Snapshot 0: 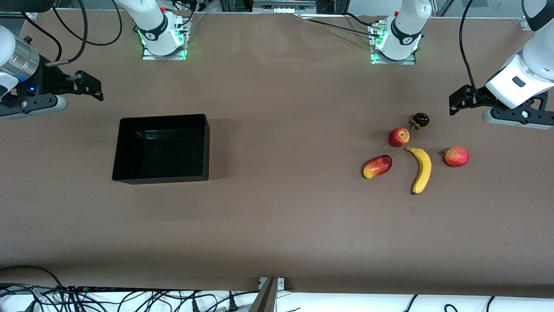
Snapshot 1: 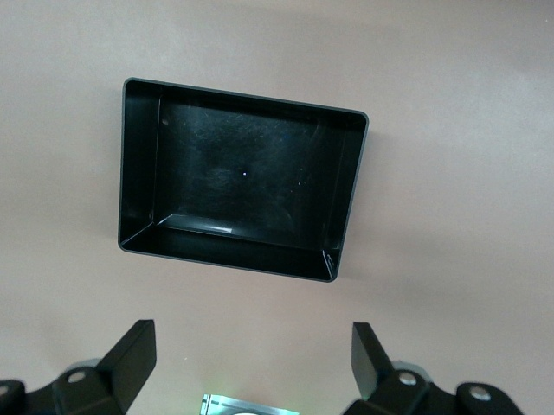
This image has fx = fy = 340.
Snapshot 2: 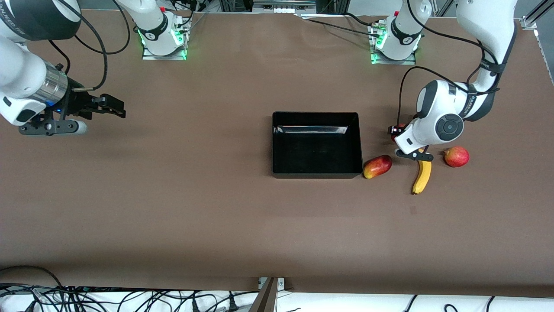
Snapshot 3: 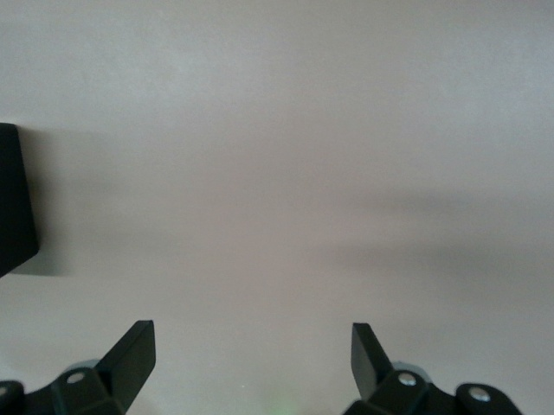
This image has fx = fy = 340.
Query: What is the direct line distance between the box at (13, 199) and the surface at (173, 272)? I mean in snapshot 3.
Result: It's about 0.268 metres.
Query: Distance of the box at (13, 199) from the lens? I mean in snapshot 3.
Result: Close to 0.514 metres.
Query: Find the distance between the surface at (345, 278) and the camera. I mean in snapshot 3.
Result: Roughly 0.548 metres from the viewpoint.
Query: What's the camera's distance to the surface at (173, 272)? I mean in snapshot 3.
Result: Around 0.567 metres.
